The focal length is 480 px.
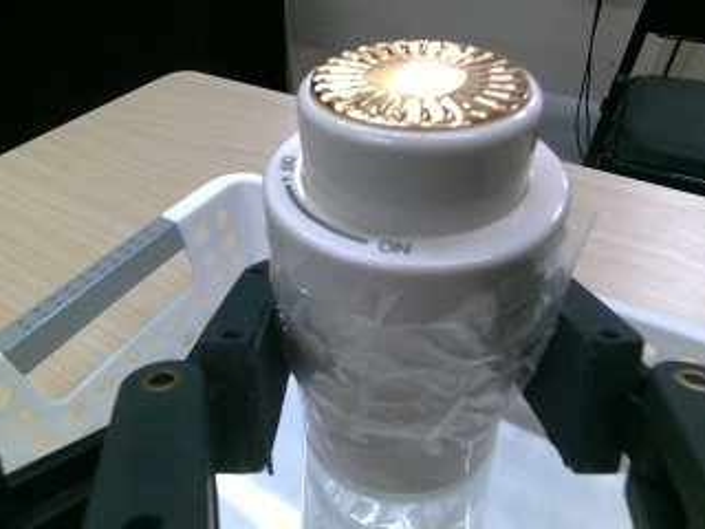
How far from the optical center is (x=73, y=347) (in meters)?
0.257

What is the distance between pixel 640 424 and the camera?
0.216 feet

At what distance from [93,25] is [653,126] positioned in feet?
3.773

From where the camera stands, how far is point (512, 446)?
20.6cm

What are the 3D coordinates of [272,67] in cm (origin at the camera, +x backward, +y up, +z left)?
(-141.7, 58.4, 23.7)

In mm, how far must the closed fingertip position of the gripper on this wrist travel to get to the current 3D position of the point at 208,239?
140

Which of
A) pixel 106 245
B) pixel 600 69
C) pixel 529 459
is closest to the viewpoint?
pixel 529 459

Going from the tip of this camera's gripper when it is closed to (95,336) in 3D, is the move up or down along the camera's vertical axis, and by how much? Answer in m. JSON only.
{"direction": "down", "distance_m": 0.033}

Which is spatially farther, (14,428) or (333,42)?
(333,42)

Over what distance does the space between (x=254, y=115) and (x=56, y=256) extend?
0.709 ft

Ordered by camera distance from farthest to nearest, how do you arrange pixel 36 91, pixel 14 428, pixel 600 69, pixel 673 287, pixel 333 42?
pixel 333 42 → pixel 600 69 → pixel 36 91 → pixel 673 287 → pixel 14 428

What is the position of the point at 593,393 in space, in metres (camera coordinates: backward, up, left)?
(-0.070, -0.019, -0.036)

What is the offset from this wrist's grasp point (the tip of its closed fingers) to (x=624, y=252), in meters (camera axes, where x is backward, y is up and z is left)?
(-0.186, 0.014, -0.161)

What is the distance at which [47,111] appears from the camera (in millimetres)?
1068

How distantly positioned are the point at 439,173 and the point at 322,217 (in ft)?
0.049

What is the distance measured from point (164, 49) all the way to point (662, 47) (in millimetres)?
1243

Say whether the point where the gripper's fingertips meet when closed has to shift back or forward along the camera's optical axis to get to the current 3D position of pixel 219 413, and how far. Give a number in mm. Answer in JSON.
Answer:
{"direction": "back", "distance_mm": 41}

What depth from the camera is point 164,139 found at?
417mm

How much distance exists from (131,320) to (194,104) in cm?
27.3

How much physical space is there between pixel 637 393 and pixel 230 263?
20.4cm

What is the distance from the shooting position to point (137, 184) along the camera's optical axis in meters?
0.367

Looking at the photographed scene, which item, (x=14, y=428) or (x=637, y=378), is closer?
(x=637, y=378)

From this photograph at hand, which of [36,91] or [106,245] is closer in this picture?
[106,245]

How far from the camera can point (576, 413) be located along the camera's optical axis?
0.238 ft

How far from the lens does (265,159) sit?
39.1 cm

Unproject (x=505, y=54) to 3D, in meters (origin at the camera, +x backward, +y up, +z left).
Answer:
(-1.387, 0.615, -0.448)

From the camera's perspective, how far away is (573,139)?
1.414 meters
